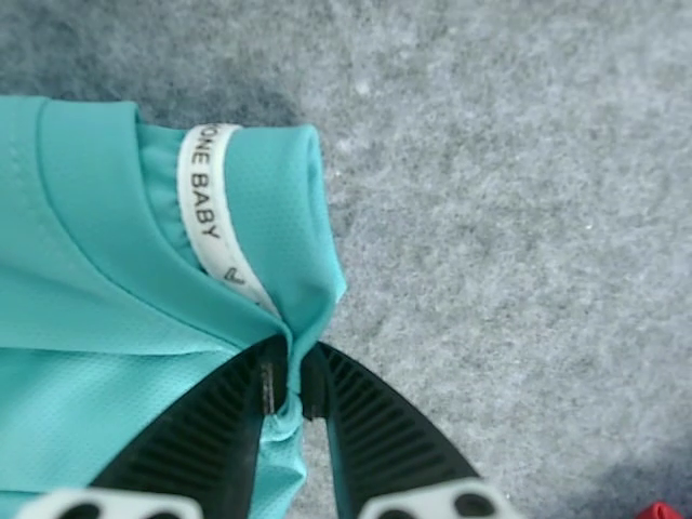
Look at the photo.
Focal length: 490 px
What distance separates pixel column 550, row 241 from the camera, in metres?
About 0.134 metres.

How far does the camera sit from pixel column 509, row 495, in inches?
About 6.1 inches.

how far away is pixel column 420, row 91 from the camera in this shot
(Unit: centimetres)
About 12.3 centimetres.

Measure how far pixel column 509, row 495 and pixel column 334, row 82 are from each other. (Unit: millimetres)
About 136 millimetres.

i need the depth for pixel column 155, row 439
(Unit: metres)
About 0.086 metres.

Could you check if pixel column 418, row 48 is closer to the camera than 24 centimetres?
Yes.

